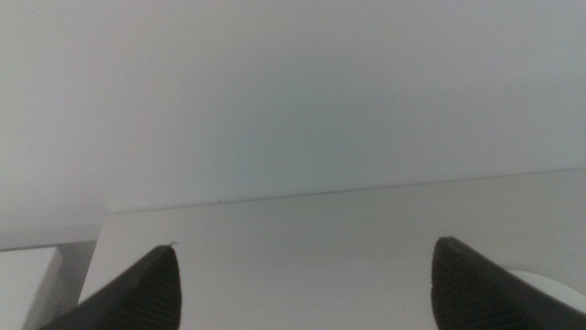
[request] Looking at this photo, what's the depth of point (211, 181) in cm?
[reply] 62.9 cm
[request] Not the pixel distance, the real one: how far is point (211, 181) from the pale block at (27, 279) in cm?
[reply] 26.9 cm
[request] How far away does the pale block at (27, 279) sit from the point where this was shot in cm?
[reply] 54.5 cm
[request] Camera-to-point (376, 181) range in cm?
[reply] 67.0 cm
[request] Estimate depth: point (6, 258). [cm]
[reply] 57.3 cm
